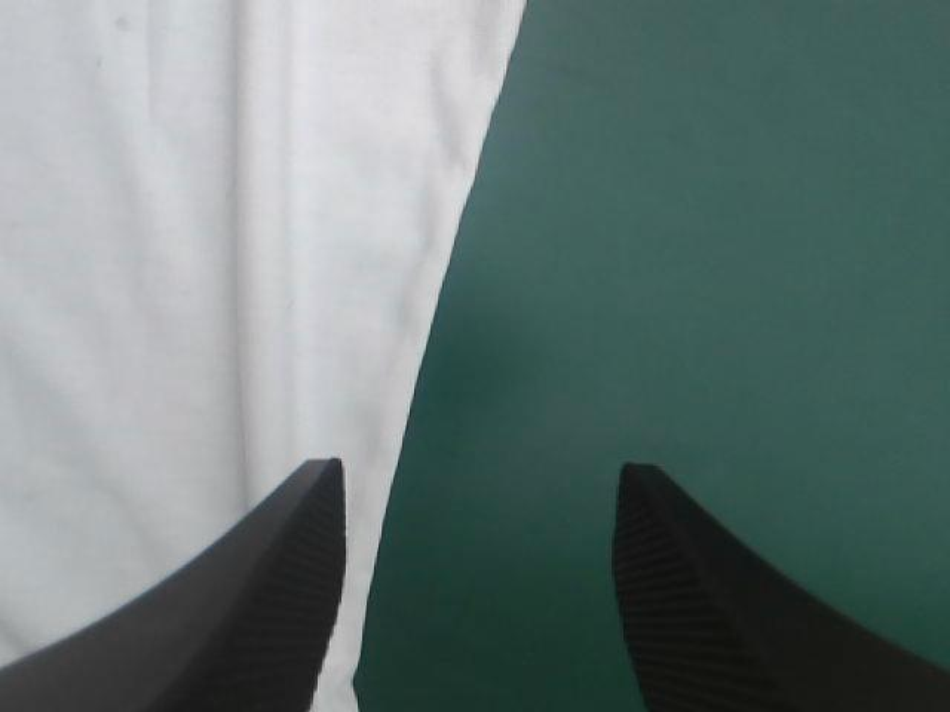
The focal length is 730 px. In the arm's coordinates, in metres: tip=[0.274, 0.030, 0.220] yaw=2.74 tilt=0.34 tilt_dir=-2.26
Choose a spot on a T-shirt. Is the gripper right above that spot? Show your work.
T-shirt: at (208, 266)
Where the gripper would land: (436, 396)
Gap right in the image ≈ -0.077 m
Gap up in the image ≈ 0.045 m
Image right, in the arm's axes = (cos(yaw), sin(yaw)) = (cos(2.74), sin(2.74)) = (-0.920, 0.391)
Image up, in the arm's axes = (-sin(yaw), cos(yaw)) = (-0.391, -0.920)
Move = gap right · image right + gap up · image up = -0.077 · (-0.920, 0.391) + 0.045 · (-0.391, -0.920) = (0.053, -0.072) m
Target = tip + move = (0.274, 0.030) + (0.053, -0.072) = (0.327, -0.042) m
Distance to move = √(0.053² + (-0.072)²) = 0.089 m
Lined up (within 0.02 m)? 0.089 ≥ 0.02, so no
